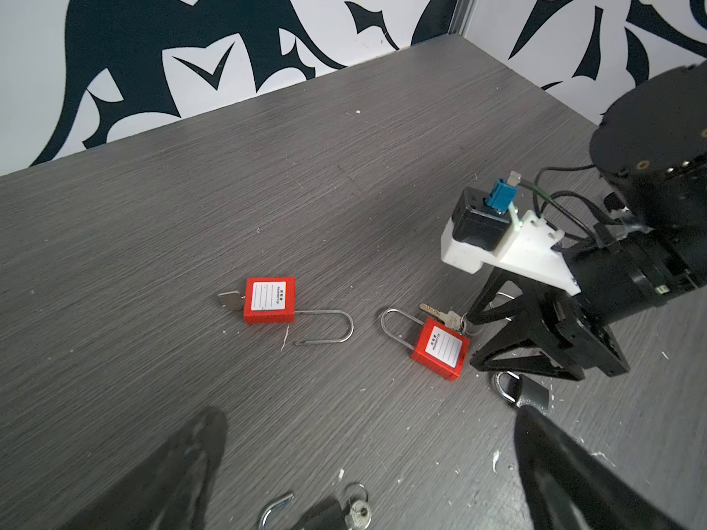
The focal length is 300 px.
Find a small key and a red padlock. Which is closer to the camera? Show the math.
Small key: at (450, 319), depth: about 32.3 cm
Red padlock: at (441, 347), depth: about 28.5 cm
Depths: 28.5 < 32.3
Closer to the camera: red padlock
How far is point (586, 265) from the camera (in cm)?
20.5
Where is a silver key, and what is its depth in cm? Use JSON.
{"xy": [361, 512], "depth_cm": 22.8}
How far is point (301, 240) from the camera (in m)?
0.348
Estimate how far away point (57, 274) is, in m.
0.288
